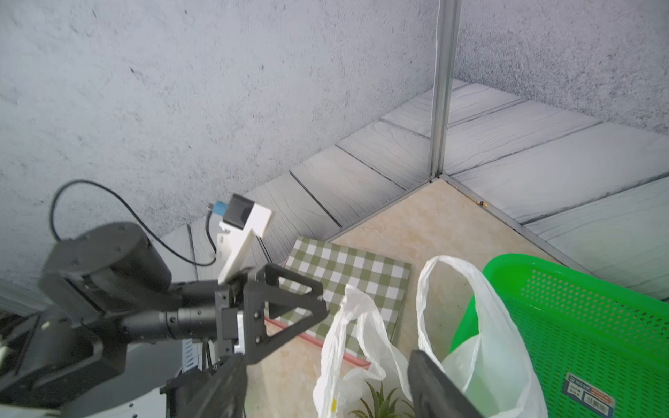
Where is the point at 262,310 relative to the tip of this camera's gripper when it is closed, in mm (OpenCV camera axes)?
(-61, 24, 116)

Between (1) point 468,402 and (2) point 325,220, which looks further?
(2) point 325,220

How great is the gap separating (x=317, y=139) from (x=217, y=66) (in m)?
0.23

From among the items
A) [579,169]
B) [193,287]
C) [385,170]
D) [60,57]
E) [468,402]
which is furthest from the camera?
[385,170]

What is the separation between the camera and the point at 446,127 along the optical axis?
0.61 metres

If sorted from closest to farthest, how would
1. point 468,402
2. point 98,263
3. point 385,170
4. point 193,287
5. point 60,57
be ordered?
point 468,402
point 98,263
point 193,287
point 60,57
point 385,170

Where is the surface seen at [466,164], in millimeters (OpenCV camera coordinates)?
(366, -144, 627)

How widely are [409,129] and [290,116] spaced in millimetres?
316

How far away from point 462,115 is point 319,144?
1.185 ft

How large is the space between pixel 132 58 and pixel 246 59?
15.6 centimetres

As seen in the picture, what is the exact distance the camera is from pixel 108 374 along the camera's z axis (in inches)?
8.26

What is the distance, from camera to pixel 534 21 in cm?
39.0

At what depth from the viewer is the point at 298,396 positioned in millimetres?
453

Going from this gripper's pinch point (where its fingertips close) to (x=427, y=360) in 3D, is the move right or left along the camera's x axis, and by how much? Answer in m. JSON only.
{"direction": "right", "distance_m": 0.034}

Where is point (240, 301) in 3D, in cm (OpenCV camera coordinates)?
(-8.8, 7.2, 23.0)

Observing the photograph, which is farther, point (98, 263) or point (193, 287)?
point (193, 287)

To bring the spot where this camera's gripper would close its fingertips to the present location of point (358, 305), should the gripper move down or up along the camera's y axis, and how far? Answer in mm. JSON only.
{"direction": "down", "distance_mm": 28}

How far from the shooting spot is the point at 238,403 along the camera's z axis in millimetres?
82

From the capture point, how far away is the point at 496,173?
563 mm

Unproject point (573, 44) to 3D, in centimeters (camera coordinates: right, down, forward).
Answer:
(37.6, -25.8, 36.3)

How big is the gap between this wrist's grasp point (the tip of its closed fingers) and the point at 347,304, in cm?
14.2

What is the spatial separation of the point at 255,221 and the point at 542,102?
54.7 cm

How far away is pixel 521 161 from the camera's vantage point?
0.50 m

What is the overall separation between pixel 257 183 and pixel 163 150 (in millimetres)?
181

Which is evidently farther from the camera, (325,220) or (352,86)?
(325,220)

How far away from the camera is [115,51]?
32.0cm

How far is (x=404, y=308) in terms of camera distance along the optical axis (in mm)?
500
